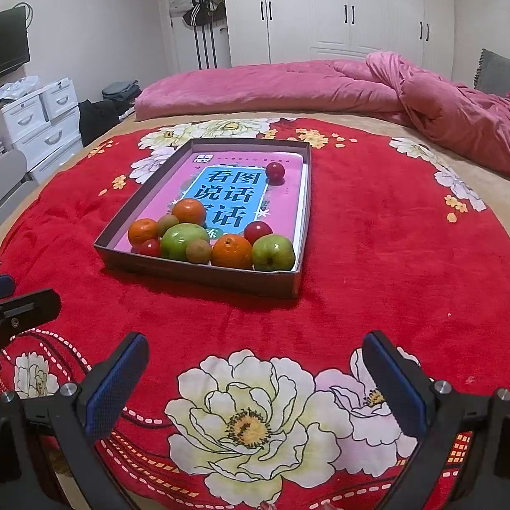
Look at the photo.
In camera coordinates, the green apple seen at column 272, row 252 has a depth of 21.5 cm.
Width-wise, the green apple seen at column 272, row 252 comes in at 3.6 cm.
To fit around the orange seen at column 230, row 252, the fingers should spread 3.5 cm.
